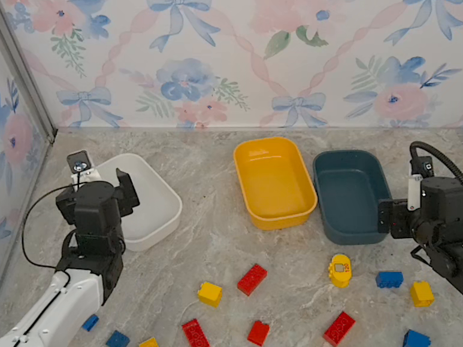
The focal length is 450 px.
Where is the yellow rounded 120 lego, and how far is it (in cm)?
(341, 264), 94.5 cm
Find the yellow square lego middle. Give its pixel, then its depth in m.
(209, 294), 0.909 m
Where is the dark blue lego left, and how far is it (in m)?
(118, 341), 0.858 m
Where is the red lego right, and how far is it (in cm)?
(343, 321), 88.0 cm
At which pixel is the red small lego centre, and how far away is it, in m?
(259, 331), 0.881 m
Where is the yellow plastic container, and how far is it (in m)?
(274, 179), 1.167 m
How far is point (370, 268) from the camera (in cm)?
97.4
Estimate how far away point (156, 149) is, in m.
1.191
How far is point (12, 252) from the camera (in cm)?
105.1
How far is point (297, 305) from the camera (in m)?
0.920
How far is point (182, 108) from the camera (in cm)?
121.4
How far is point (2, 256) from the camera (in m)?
1.048
